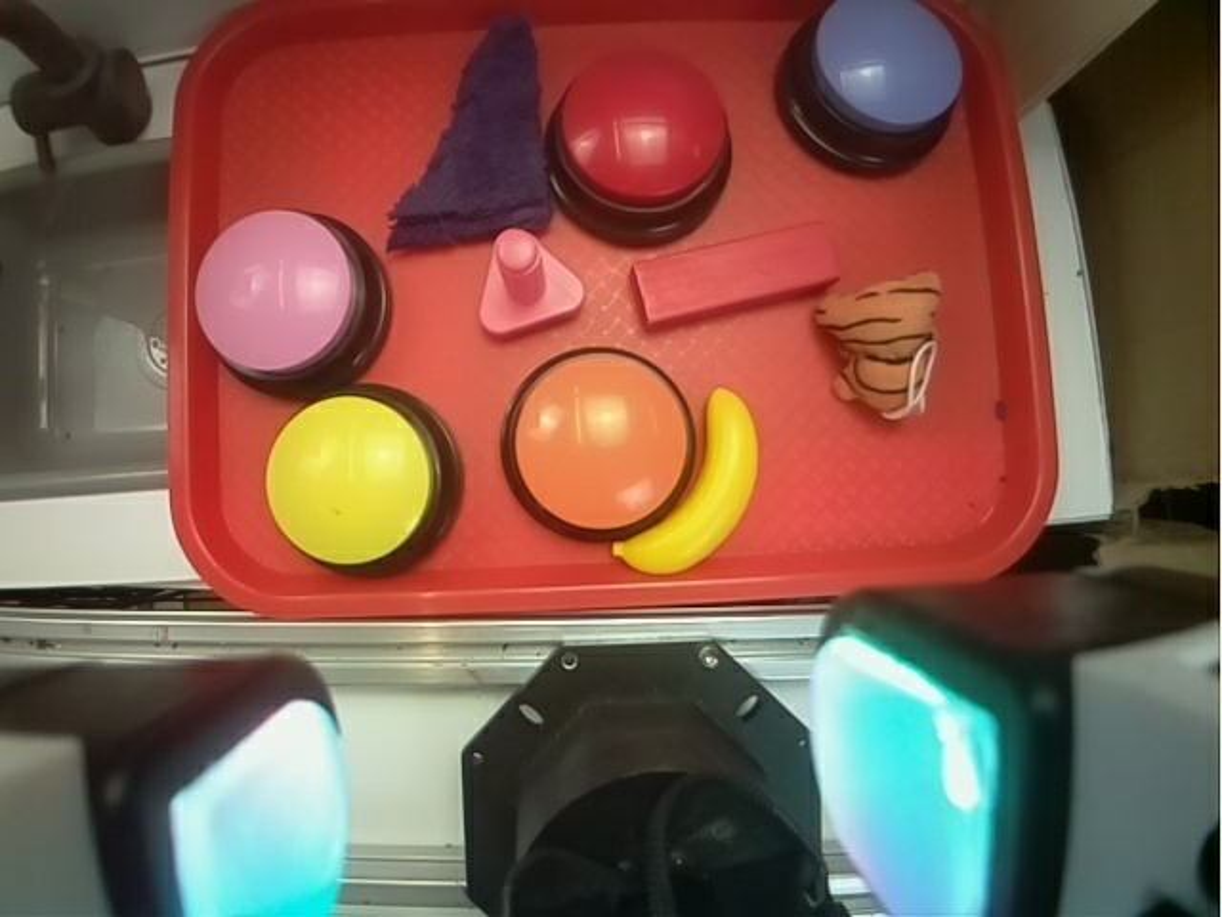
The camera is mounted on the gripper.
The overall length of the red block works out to 4 inches.
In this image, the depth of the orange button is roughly 10 inches.
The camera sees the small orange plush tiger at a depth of 10 inches.
